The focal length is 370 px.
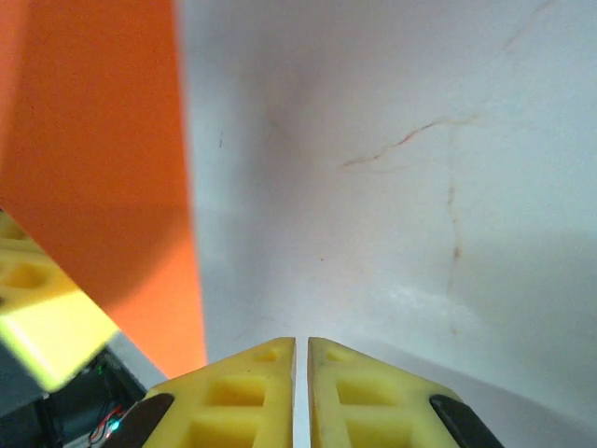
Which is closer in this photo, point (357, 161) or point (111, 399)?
point (357, 161)

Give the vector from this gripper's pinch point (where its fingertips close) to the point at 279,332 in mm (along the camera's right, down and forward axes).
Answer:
(-9, 16, 75)

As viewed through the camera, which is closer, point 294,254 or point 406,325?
point 406,325

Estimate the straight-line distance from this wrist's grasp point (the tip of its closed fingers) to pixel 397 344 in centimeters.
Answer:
4.2

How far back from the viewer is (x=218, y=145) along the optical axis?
17.5 cm

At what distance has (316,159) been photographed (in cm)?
13.0

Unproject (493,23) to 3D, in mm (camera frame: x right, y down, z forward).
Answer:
(44, -45, 82)

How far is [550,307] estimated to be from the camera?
85 millimetres

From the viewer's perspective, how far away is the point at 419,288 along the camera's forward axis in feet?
0.360

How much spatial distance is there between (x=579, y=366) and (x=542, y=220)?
0.034 m

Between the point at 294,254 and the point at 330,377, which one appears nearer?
the point at 330,377

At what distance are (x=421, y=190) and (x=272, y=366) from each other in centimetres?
6.2

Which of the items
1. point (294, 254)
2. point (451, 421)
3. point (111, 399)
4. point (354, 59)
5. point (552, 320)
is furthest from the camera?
point (111, 399)

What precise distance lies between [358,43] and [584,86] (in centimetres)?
5.9

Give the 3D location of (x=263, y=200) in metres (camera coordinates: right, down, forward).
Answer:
(-0.014, -0.010, 0.157)

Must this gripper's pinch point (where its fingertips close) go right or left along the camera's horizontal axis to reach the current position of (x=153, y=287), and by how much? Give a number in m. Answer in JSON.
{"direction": "left", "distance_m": 0.044}

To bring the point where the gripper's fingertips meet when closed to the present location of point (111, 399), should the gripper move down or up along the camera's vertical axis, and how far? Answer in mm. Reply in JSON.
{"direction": "down", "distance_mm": 161}

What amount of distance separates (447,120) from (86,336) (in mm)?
121

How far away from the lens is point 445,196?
9.8 cm

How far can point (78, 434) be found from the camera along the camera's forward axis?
38.0cm

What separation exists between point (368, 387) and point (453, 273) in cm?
4.5

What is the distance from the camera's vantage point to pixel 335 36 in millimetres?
114

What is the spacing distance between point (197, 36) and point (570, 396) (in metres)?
0.189

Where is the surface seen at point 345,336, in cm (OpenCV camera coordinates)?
(1.8, 4.2, 13.7)

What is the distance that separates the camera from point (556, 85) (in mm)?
76

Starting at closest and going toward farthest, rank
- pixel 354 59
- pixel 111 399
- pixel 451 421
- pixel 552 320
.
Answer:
pixel 451 421 < pixel 552 320 < pixel 354 59 < pixel 111 399

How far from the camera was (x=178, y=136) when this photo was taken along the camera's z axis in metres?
0.092
